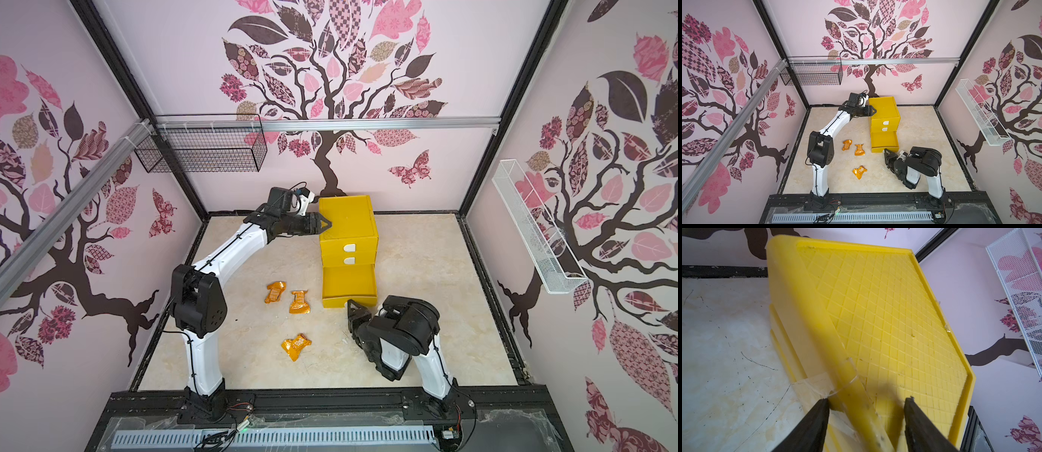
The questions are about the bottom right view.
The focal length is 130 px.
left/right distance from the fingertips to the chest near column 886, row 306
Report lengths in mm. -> 21 mm right, approximately.
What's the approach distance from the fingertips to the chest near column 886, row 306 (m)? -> 0.053 m or so.
